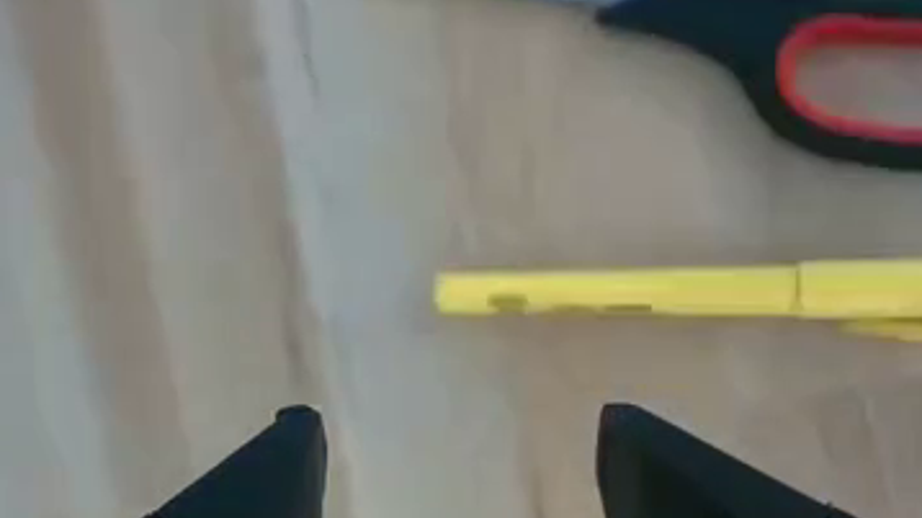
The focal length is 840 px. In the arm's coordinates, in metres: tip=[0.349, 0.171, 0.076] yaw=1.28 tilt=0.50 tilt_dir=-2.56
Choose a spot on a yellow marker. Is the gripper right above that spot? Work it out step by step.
Yellow marker: pixel (817, 292)
Spot straight below the gripper: (597, 385)
Gap right in the image ≈ 0.043 m
Gap up in the image ≈ 0.021 m
Image right, in the arm's axes = (cos(yaw), sin(yaw)) = (cos(1.28), sin(1.28)) = (0.287, 0.958)
Image up, in the arm's axes = (-sin(yaw), cos(yaw)) = (-0.958, 0.287)
Move = gap right · image right + gap up · image up = 0.043 · (0.287, 0.958) + 0.021 · (-0.958, 0.287) = (-0.008, 0.047) m
Goal = tip + move = (0.349, 0.171) + (-0.008, 0.047) = (0.341, 0.218) m
Distance to move = √((-0.008)² + 0.047²) = 0.048 m
Lined up (within 0.02 m)? 0.048 ≥ 0.02, so no
